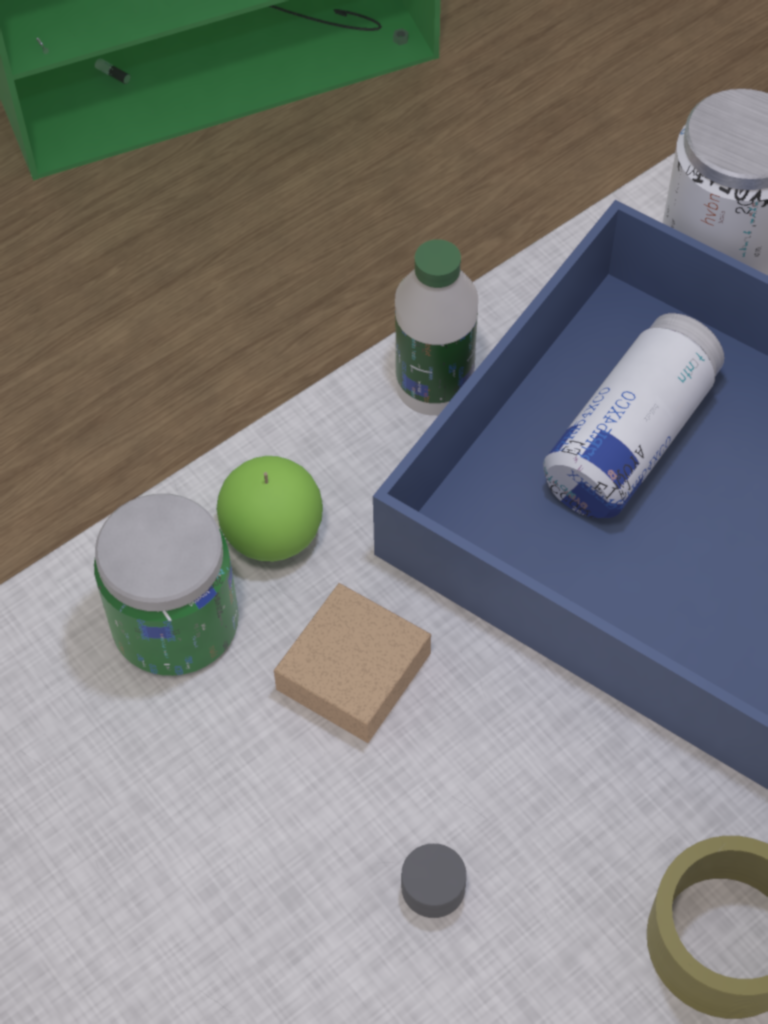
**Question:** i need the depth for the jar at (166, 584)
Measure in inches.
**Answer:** 42.7in

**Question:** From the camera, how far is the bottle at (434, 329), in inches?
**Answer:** 46.6in

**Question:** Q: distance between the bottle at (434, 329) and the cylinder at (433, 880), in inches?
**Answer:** 14.1in

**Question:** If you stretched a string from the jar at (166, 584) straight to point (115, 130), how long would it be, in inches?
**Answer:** 54.3in

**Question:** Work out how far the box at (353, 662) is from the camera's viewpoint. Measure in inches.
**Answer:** 44.6in

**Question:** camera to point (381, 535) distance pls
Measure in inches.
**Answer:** 46.4in

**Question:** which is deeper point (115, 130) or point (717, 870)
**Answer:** point (115, 130)

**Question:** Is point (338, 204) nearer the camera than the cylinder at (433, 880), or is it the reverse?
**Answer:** the cylinder at (433, 880)

